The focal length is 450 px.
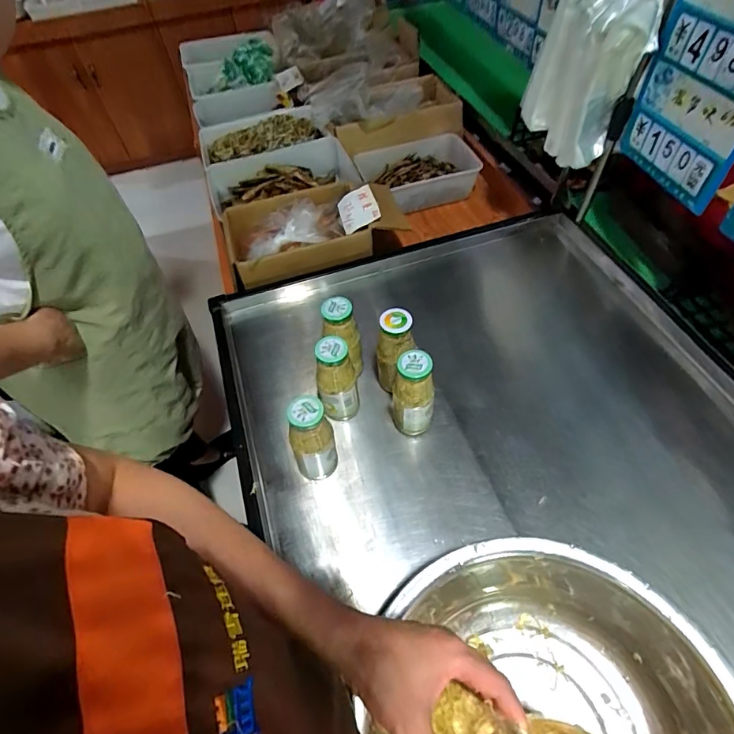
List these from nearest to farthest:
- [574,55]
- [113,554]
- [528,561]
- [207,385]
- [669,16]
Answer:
1. [113,554]
2. [528,561]
3. [669,16]
4. [574,55]
5. [207,385]

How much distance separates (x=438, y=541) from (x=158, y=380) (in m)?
0.60

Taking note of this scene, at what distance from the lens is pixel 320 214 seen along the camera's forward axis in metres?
1.05

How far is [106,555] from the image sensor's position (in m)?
0.18

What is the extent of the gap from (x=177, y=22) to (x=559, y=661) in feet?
8.20

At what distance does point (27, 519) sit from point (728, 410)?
0.91 metres

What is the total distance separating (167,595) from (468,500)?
0.57 m

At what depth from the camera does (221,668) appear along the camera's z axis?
195mm

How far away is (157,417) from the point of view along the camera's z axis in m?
0.91

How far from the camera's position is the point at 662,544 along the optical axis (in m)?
0.62

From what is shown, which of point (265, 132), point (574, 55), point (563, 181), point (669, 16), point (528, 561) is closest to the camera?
point (528, 561)

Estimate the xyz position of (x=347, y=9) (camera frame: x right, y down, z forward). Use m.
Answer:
(-0.066, -1.229, 1.541)

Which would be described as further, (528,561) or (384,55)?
(384,55)

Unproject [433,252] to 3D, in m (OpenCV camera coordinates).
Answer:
(0.148, -0.256, 0.999)

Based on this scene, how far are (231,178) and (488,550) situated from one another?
3.883 feet

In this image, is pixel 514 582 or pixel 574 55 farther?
pixel 574 55

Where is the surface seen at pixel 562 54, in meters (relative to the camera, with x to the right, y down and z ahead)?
(0.328, -0.524, 0.753)

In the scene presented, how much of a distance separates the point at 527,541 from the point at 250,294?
692mm

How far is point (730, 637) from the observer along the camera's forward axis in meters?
0.56

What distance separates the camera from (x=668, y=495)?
0.66m

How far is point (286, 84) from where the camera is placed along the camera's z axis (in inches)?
53.33

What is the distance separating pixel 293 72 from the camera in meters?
1.34
